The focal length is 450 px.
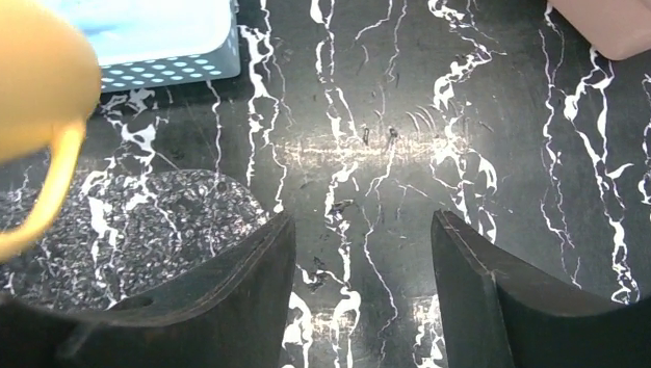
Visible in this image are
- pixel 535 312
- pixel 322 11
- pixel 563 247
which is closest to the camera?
pixel 535 312

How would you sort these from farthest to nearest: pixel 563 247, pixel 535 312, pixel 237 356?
pixel 563 247
pixel 237 356
pixel 535 312

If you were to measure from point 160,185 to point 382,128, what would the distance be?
18.2cm

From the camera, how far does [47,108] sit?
0.179 metres

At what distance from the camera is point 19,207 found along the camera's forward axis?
0.380m

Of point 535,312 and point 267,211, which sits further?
point 267,211

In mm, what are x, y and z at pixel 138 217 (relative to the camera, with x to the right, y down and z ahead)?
(-146, 26, 372)

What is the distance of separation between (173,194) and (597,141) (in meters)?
0.345

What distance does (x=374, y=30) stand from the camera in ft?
1.202

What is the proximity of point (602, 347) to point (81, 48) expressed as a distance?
21.9cm

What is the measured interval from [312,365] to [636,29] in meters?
0.339

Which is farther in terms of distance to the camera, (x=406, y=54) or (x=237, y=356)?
(x=406, y=54)

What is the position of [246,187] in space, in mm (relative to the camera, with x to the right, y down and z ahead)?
(-61, 2, 367)

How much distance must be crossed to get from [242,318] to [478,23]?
1.140 feet

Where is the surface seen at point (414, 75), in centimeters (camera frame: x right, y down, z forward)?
(7.3, -8.9, 36.2)

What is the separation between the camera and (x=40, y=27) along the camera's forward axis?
0.175 meters

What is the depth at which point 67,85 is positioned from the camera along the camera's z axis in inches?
7.42

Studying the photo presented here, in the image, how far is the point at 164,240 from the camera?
36.9 cm

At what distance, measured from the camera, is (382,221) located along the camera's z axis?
357mm

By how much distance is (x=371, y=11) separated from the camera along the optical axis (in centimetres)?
36.7

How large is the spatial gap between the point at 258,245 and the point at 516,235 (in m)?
0.289

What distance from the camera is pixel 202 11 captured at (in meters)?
0.376

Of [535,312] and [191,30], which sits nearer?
[535,312]
